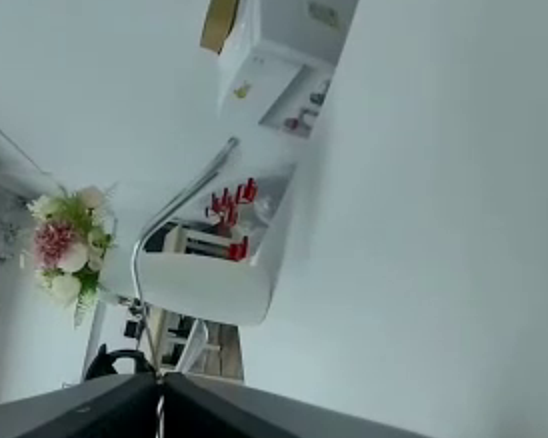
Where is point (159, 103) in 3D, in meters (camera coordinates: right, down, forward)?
(-0.476, -0.521, 1.215)

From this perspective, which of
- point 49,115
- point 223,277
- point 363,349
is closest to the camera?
point 363,349

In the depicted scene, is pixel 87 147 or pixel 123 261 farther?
pixel 87 147

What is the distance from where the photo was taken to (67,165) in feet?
6.924

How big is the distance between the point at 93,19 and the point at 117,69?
0.260m

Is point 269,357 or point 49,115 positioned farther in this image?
point 49,115

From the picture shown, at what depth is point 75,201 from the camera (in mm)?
329

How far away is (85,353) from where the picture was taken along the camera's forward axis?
3.915m

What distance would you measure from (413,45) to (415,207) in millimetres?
150

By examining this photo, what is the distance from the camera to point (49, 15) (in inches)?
26.70

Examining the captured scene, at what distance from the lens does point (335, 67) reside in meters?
0.552

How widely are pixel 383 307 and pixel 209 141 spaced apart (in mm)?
1429

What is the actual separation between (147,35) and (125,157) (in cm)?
120.8

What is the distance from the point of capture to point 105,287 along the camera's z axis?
34.3 cm

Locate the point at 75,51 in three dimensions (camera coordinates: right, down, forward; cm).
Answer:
(-67.7, -64.2, 85.8)

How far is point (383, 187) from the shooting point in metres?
0.286

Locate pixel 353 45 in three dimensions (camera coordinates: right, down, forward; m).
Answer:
(0.109, -0.211, 0.366)

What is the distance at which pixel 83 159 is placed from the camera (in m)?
1.956

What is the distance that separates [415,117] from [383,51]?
0.101 m

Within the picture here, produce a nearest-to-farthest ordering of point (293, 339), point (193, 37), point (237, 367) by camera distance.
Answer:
point (293, 339), point (193, 37), point (237, 367)

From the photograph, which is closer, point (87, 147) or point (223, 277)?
point (223, 277)

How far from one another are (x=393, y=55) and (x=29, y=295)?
5409 mm

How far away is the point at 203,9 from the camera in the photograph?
740mm
